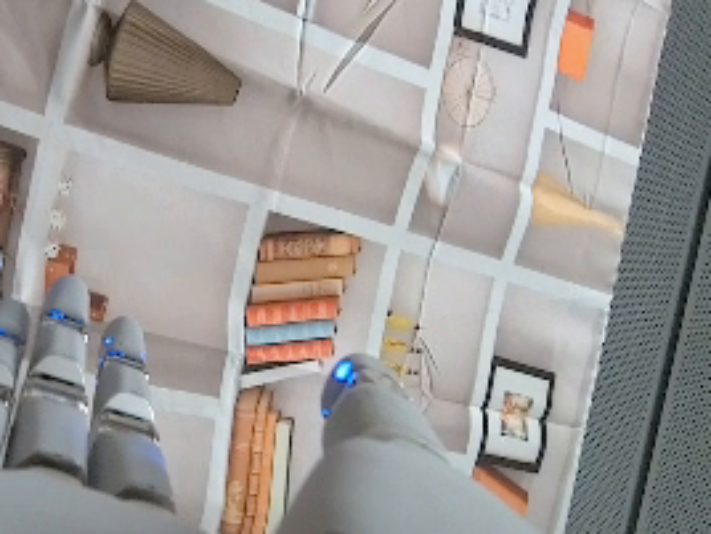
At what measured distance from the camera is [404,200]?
25.29 inches

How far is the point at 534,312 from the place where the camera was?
2.440 ft

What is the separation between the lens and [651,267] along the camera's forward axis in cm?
144.0

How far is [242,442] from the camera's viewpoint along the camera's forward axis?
520 mm

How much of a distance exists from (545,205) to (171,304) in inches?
16.97

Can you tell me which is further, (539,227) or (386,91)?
(539,227)

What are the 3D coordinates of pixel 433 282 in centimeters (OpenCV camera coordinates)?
(7.1, 1.8, 66.9)

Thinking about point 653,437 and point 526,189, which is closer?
point 526,189

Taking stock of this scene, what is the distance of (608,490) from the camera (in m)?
1.405

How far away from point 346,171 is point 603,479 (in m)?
1.077

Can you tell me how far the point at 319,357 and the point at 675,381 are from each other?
1002 mm

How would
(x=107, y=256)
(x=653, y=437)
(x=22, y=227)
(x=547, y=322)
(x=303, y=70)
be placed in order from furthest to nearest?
(x=653, y=437)
(x=547, y=322)
(x=303, y=70)
(x=107, y=256)
(x=22, y=227)

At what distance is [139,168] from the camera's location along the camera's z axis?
493 millimetres

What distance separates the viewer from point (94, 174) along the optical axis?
0.469m

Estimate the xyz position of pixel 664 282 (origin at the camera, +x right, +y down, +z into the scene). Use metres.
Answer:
(0.565, 0.041, 1.419)

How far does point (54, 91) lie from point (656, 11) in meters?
0.677

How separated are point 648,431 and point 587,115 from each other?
817mm

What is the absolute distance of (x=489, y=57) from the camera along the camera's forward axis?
0.695 m

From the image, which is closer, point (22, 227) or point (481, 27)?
point (22, 227)

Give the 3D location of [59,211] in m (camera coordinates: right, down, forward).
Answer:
(-0.243, -0.046, 0.450)

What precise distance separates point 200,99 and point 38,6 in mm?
150

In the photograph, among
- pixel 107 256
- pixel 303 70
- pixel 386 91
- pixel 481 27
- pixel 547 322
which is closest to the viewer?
pixel 107 256

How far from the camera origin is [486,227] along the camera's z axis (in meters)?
0.699
